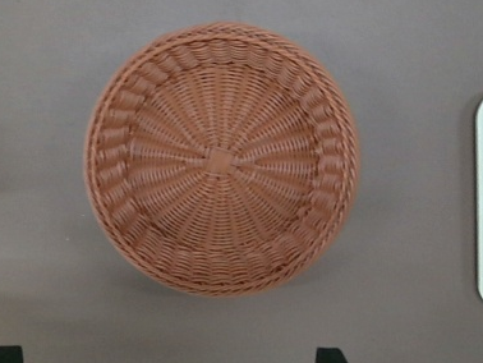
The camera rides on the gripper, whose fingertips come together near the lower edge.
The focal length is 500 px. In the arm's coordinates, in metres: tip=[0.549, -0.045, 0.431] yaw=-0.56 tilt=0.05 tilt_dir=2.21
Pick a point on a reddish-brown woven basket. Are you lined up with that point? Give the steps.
Reddish-brown woven basket: at (222, 160)
Where the gripper would land: (214, 187)
Offset right in the picture ≈ 0.010 m
Offset up in the picture ≈ 0.031 m
Picture right, in the arm's axes = (cos(yaw), sin(yaw)) = (cos(-0.56), sin(-0.56)) = (0.847, -0.531)
Picture up, in the arm's axes = (-sin(yaw), cos(yaw)) = (0.531, 0.847)
Move = offset right · picture right + offset up · picture up = 0.010 · (0.847, -0.531) + 0.031 · (0.531, 0.847) = (0.025, 0.021) m
New position = tip + move = (0.549, -0.045) + (0.025, 0.021) = (0.574, -0.024) m
Distance to move = √(0.025² + 0.021²) = 0.033 m
Lined up (within 0.02 m)? 0.033 ≥ 0.02, so no
